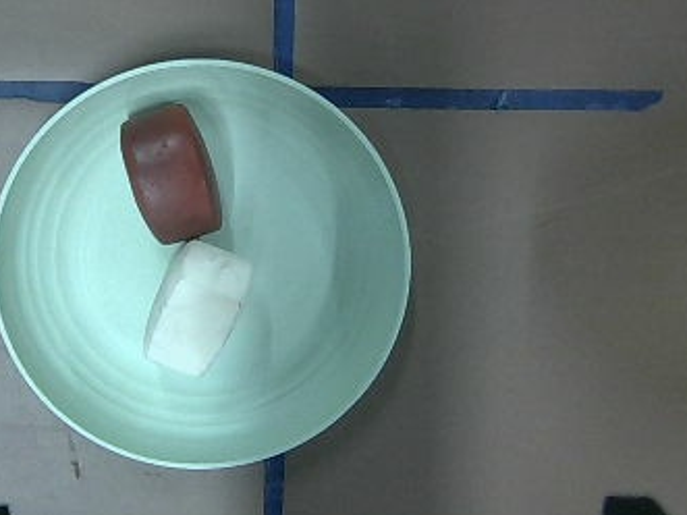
**Question:** I'd like the distance from the camera to the surface at (x=50, y=229). I need it in inches. Format: JSON
**Answer:** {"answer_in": 18.0}

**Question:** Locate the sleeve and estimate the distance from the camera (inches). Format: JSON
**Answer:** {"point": null, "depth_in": null}

**Question:** Locate the reddish-brown oval bun and estimate the distance from the camera (inches). Format: JSON
**Answer:** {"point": [173, 171], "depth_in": 16.7}

**Question:** Could you estimate how far the small white rounded bun is from the camera (inches)? Format: JSON
**Answer:** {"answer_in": 17.0}

**Question:** Estimate the true distance between the surface at (x=306, y=7) and the surface at (x=277, y=96). I need it in inches. Format: JSON
**Answer:** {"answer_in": 1.9}

